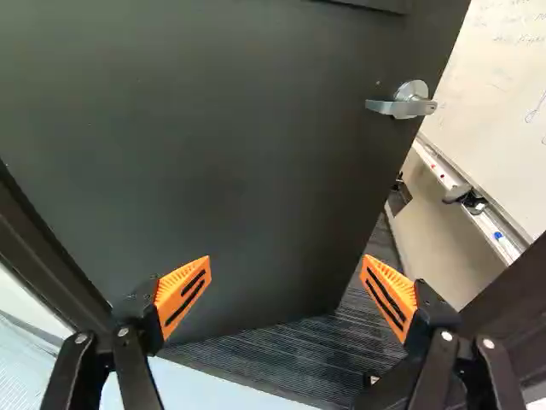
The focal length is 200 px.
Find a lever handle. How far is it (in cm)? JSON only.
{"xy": [404, 102], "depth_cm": 45.2}
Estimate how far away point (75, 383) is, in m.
0.078
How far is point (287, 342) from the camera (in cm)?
97.4
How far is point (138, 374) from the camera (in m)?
0.084
